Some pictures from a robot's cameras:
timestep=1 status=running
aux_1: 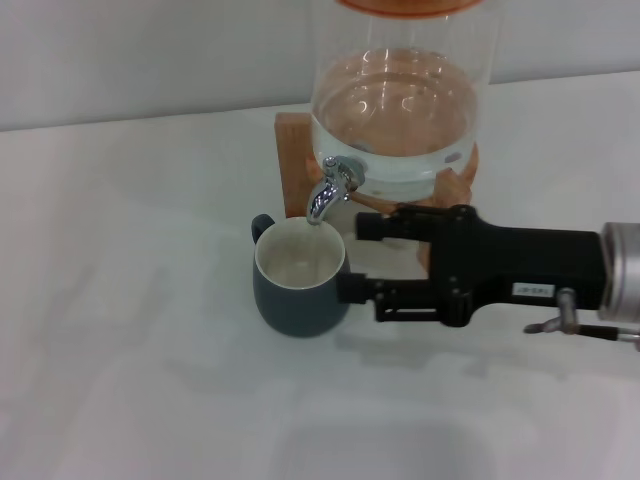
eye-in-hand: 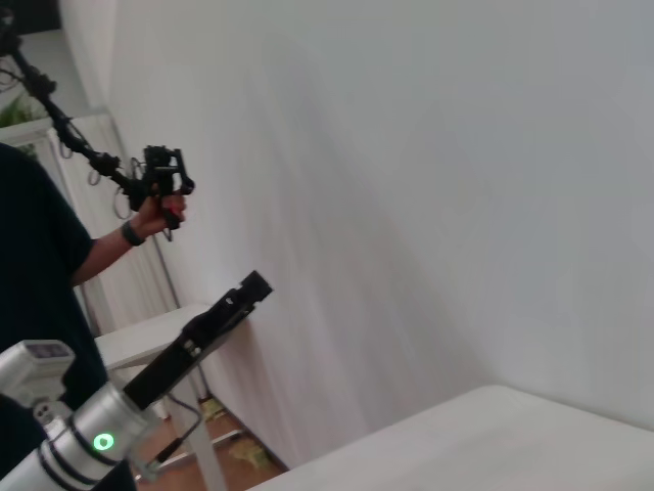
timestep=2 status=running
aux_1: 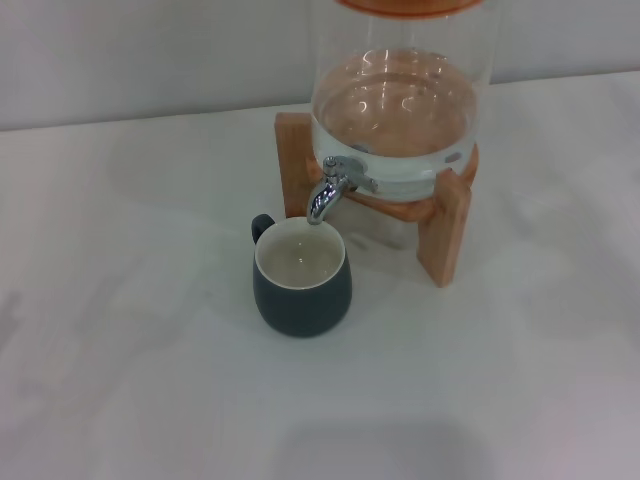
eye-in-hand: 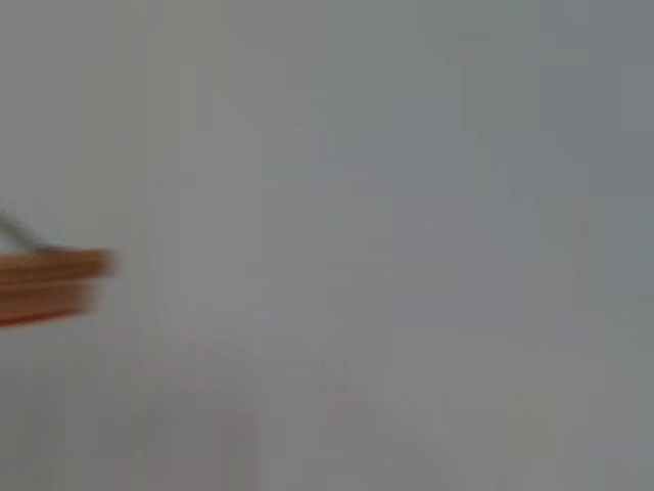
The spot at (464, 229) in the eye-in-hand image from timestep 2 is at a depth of 0.4 m.
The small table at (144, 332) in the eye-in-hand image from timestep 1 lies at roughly 2.2 m from the camera.
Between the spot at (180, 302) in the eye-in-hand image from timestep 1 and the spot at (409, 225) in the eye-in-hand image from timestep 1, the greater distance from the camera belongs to the spot at (180, 302) in the eye-in-hand image from timestep 1.
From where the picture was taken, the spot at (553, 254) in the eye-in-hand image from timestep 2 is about 0.4 m away.
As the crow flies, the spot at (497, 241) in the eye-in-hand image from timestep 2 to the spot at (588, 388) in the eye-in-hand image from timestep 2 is 0.1 m.
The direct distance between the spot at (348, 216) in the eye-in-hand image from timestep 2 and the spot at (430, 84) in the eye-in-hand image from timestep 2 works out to 0.1 m.
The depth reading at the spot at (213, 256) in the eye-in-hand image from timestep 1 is 2.1 m.
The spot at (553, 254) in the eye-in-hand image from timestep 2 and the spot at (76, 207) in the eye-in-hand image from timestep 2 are 0.3 m apart.
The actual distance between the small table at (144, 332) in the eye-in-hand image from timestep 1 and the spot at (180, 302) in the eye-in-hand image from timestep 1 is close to 1.0 m.
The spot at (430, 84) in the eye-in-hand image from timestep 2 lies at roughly 0.4 m from the camera.
